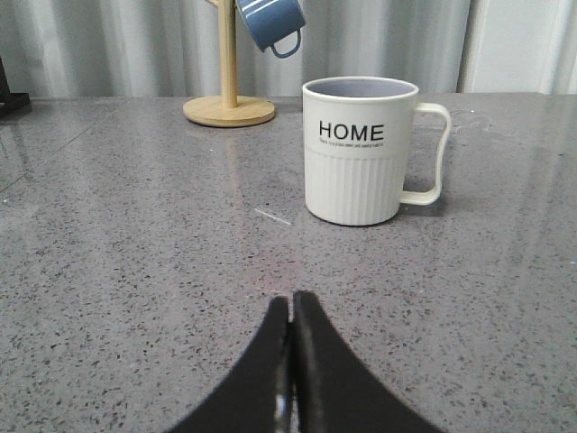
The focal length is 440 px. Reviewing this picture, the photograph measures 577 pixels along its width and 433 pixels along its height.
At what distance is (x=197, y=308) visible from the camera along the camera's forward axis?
0.247 metres

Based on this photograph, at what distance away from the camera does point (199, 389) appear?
198 mm

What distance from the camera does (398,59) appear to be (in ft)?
2.494

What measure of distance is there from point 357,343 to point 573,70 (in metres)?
0.722

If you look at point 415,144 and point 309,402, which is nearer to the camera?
point 309,402

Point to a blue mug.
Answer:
[270,23]

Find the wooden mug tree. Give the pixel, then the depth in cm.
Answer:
[228,99], 60.7 cm

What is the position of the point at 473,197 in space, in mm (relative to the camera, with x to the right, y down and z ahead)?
(160, -8, 380)

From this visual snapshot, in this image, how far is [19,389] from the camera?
19.8 cm

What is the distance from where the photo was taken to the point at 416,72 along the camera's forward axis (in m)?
0.768

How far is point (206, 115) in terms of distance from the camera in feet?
1.901

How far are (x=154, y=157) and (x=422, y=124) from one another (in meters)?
0.341

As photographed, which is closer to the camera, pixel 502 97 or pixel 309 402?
pixel 309 402

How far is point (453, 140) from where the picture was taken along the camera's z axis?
52.3 cm

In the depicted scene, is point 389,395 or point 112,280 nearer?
point 389,395

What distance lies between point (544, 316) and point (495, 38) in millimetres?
609

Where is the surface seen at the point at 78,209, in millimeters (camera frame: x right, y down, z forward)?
(-166, 3, 358)

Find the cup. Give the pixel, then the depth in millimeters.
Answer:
(361, 149), 303 millimeters

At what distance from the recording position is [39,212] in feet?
1.156

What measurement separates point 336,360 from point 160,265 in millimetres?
225
